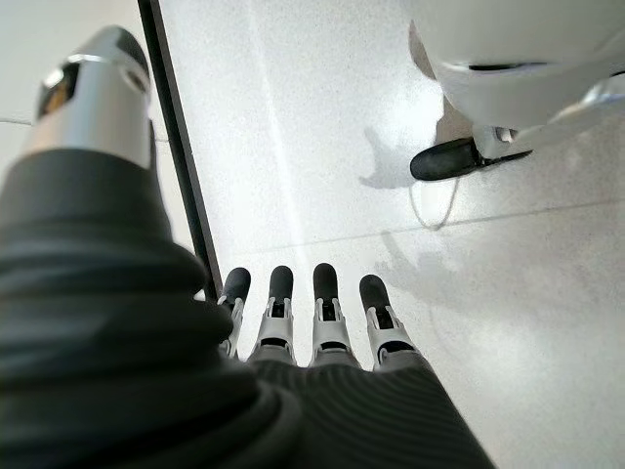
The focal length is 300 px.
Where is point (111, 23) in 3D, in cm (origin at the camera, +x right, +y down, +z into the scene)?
(-34.0, -36.5, 59.2)

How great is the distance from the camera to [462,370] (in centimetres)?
59.2

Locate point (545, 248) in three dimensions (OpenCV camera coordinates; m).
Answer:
(0.429, 0.053, 0.534)

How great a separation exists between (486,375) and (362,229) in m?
0.345

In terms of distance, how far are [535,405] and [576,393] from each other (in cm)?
6.8

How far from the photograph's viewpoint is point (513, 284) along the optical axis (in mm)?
555

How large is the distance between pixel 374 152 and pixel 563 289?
39.7 cm

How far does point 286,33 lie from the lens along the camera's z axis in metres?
0.639

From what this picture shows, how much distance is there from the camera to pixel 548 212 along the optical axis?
20.70 inches

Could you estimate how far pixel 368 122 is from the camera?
615 mm

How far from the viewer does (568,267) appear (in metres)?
0.528

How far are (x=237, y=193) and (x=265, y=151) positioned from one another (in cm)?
11.4

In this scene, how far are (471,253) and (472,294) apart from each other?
7.7 cm

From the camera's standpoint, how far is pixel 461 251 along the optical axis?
576mm

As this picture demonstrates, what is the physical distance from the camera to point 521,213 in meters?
0.536

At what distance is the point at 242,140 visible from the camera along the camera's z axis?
2.230 feet

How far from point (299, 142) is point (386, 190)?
206 mm

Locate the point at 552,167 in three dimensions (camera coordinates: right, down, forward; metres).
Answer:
(0.424, -0.081, 0.514)
